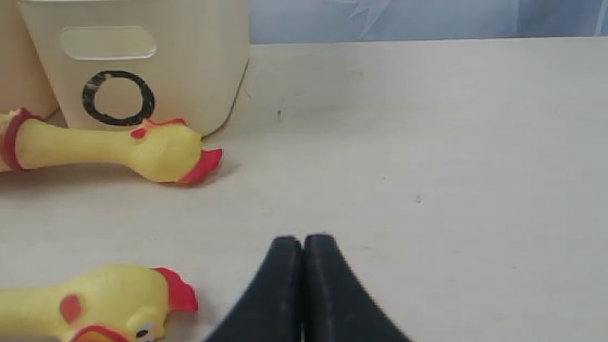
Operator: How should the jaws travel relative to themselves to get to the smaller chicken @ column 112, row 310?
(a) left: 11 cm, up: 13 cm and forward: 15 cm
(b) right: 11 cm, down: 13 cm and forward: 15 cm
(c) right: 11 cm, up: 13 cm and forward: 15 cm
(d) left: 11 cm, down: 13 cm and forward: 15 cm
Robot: d
